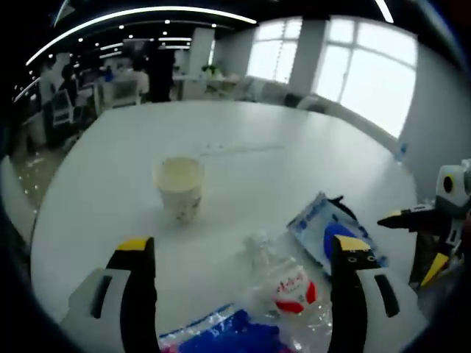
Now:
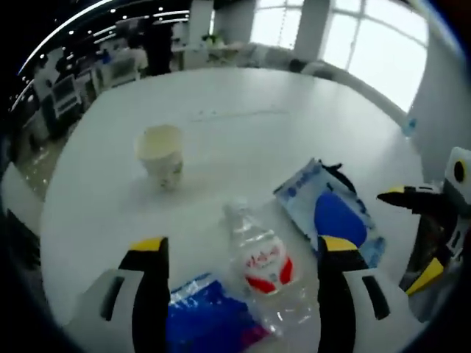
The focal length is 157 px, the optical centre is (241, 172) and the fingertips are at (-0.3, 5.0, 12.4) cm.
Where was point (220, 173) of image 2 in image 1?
[234, 208]
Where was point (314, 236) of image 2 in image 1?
[325, 262]
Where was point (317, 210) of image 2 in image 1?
[326, 239]
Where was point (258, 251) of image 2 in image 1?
[286, 278]
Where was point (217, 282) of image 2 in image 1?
[243, 311]
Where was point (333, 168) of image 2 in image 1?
[336, 201]
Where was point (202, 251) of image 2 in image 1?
[223, 283]
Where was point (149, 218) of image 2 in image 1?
[165, 249]
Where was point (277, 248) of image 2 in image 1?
[301, 274]
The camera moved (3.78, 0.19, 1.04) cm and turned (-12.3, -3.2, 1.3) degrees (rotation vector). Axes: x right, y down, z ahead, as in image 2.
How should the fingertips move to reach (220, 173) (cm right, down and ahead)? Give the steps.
Match in image 1: (234, 208)
Lens distortion: small
Corrected for the turn = (234, 208) rotated by (12.3, 3.2, -1.3) degrees = (243, 174)
Disparity in x = 243 - 220 = 23 px
Pixels from centre = 243 - 241 = 2 px
Depth = (focal length × move right - pixels from centre × move ahead) / disparity = (157 × 3.78 - 2 × 1.04) / 23 = (593.46 - 2.08) / 23 = 591.38 / 23 = 25.7 cm
Right of the camera = (x - centre x) × depth / focal length = (220 - 241) × 25.7 / 157 = -3.4 cm
Down from the camera = (y - centre y) × depth / focal length = (173 - 172) × 25.7 / 157 = 0.2 cm
Offset = (right, down, depth) - fingertips = (-3.4, 0.2, 25.7) - (-0.3, 5.0, 12.4) = (-3.1, -4.8, 13.3) cm
If I closed now, would that point be between the fingertips? no
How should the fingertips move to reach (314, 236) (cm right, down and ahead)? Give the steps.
Match in image 1: (325, 262)
Lens distortion: too large to triangulate
Depth by eye ≈ 18.4 cm
Right of the camera ≈ 9.9 cm
Down from the camera ≈ 8.7 cm
Offset = (right, down, depth) - fingertips = (9.9, 8.7, 18.4) - (-0.3, 5.0, 12.4) = (10.2, 3.7, 6.0) cm
If I closed now, would that point be between the fingertips? no
